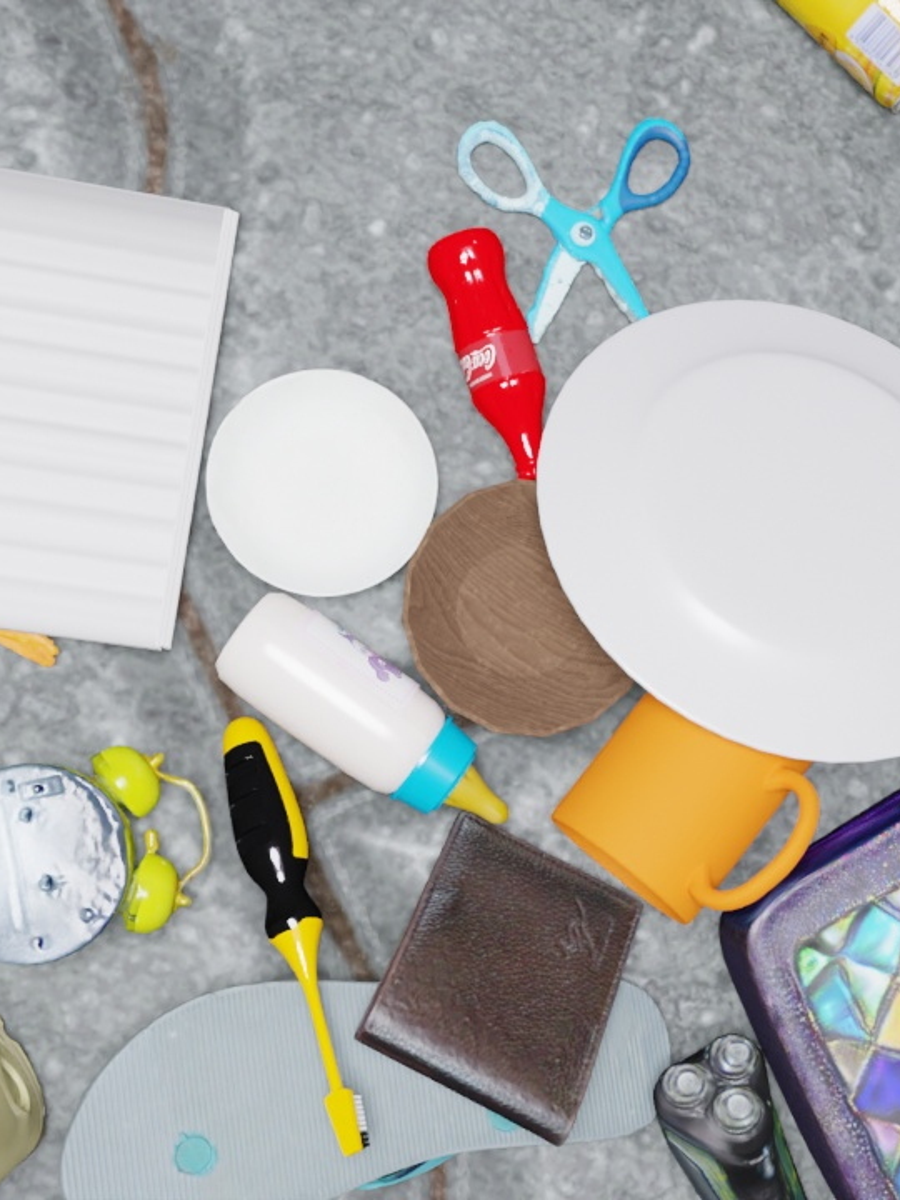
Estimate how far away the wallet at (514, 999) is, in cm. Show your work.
Edge pixels: (563, 860), (457, 1093)
Real span ≈ 11.1 cm
Span in the image = √((563 - 457)² + (1093 - 860)²) = 256 px
Focal length ≈ 1530 px
Distance from the camera = focal length · real span / span in the image = 1530 · 11.1 / 256 = 66.3 cm
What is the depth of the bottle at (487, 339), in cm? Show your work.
Edge pixels: (455, 232), (534, 478)
Real span ≈ 12.0 cm
Span in the image = √((534 - 455)² + (478 - 232)²) = 258 px
Distance from the camera = focal length · real span / span in the image = 1530 · 12.0 / 258 = 71.2 cm
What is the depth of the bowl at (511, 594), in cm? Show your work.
Edge pixels: (451, 505), (563, 732)
Real span ≈ 11.7 cm
Span in the image = √((563 - 451)² + (732 - 505)²) = 253 px
Distance from the camera = focal length · real span / span in the image = 1530 · 11.7 / 253 = 70.8 cm
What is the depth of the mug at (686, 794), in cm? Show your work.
Edge pixels: (606, 742), (784, 878)
Real span ≈ 9.8 cm
Span in the image = √((784 - 606)² + (878 - 742)²) = 224 px
Distance from the camera = focal length · real span / span in the image = 1530 · 9.8 / 224 = 66.9 cm
